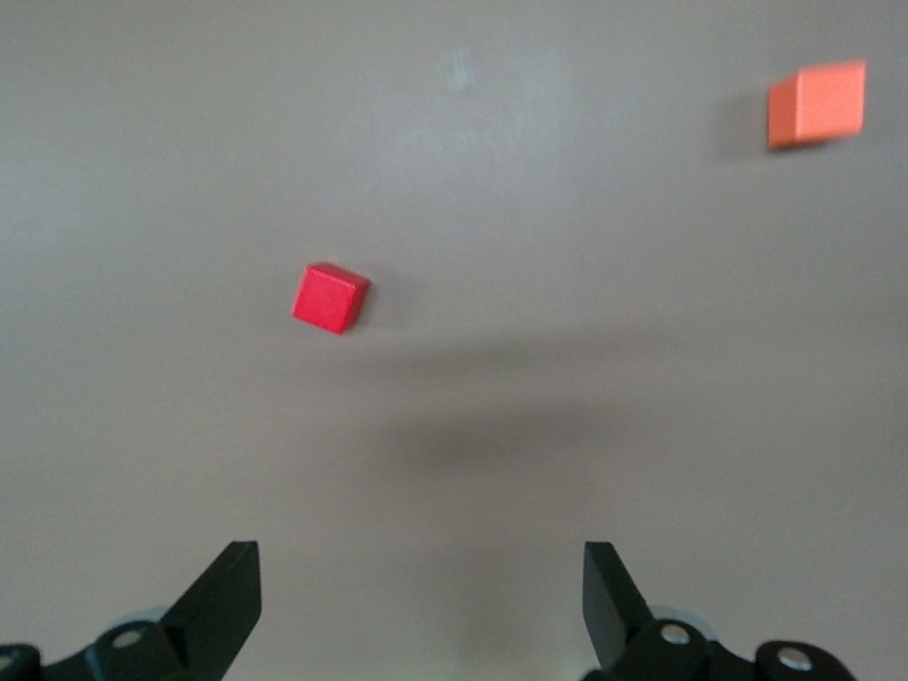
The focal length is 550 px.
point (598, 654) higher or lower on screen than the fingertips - Lower
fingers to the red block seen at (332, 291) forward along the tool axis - 12.7 in
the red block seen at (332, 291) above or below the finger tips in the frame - Above
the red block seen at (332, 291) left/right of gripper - Left
